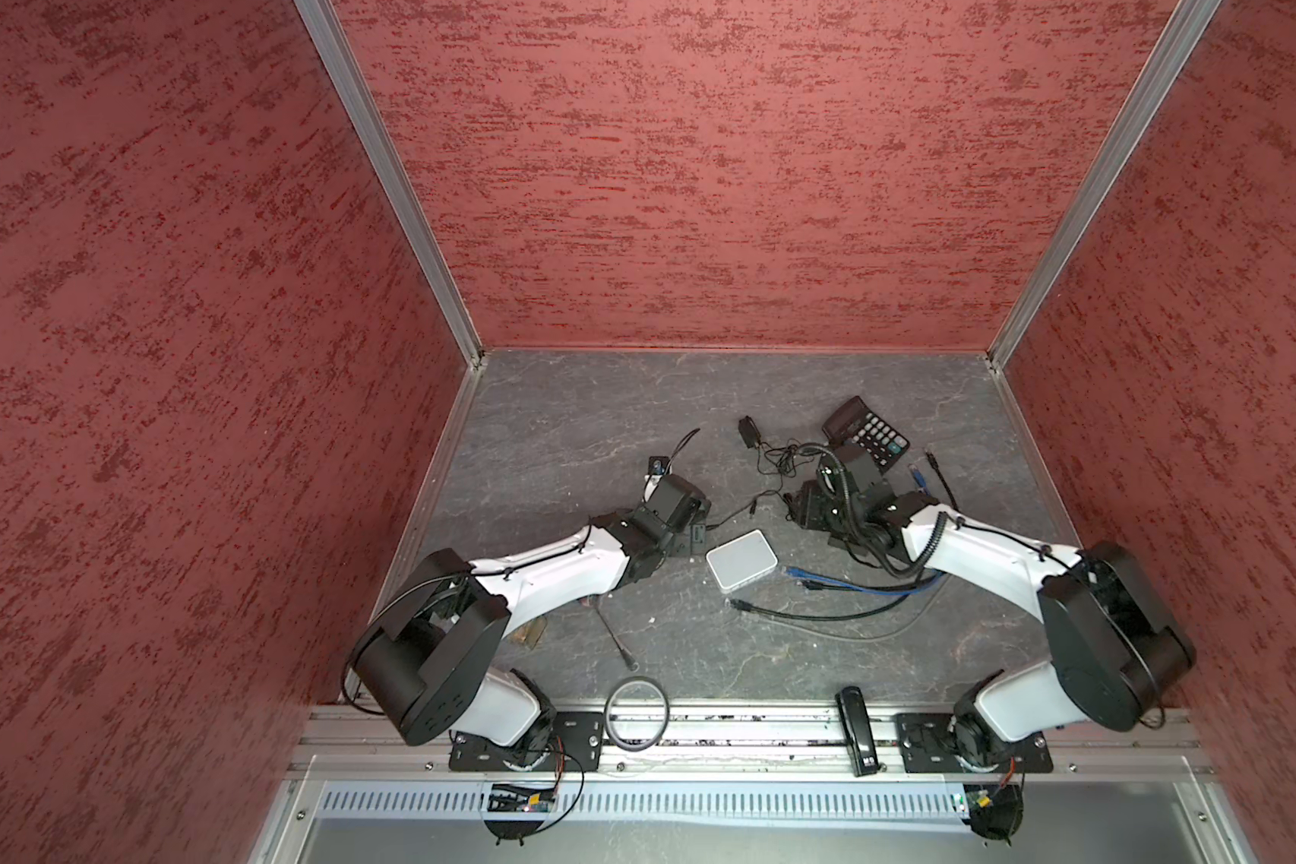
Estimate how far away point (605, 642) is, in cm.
84.1
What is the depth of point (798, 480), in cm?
102.8
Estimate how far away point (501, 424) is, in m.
1.110
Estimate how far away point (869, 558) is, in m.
0.934
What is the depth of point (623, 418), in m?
1.122
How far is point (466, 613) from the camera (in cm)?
44.3
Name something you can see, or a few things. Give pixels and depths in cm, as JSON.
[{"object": "black ethernet cable", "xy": [901, 599], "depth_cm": 89.0}, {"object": "grey thin cable", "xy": [921, 617], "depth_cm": 86.8}, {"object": "black clip handle", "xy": [851, 706], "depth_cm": 74.9}, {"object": "black cable ring", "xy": [663, 694], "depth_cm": 78.3}]
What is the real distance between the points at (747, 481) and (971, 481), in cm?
42.3
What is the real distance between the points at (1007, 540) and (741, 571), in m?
0.451
